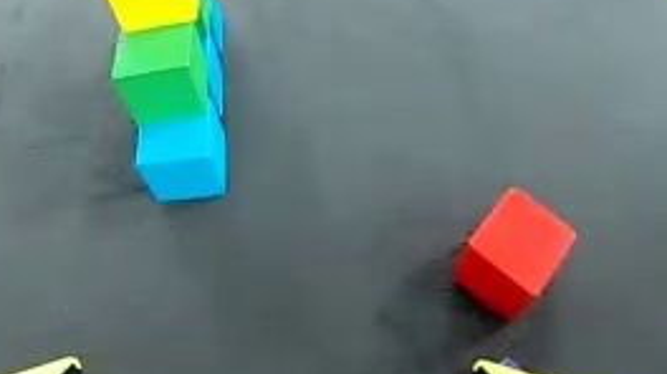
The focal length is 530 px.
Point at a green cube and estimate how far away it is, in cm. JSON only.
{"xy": [157, 69], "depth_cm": 18.4}
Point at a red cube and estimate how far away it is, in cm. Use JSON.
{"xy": [516, 251], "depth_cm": 16.3}
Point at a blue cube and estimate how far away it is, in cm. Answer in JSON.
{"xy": [180, 162], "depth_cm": 20.2}
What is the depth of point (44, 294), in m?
0.208
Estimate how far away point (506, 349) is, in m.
0.175
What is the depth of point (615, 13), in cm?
25.5
